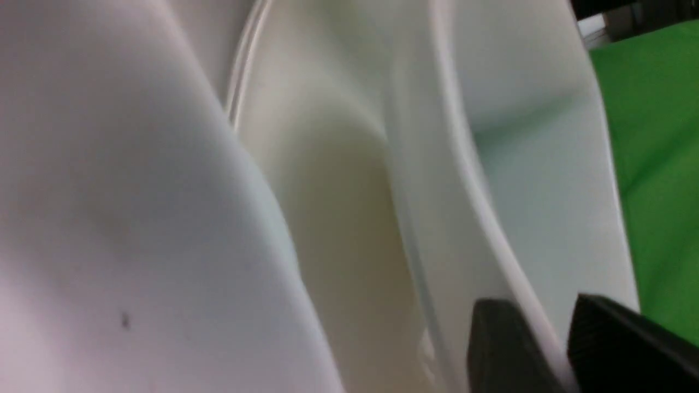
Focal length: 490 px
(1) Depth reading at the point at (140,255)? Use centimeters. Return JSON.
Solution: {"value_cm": 17.9}
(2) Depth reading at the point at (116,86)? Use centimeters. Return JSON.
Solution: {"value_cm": 18.7}
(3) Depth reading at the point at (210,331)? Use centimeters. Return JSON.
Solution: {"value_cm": 18.9}
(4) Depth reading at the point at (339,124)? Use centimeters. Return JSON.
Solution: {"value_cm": 30.9}
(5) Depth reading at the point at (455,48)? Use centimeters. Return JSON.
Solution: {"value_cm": 37.1}
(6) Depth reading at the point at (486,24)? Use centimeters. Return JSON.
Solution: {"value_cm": 35.4}
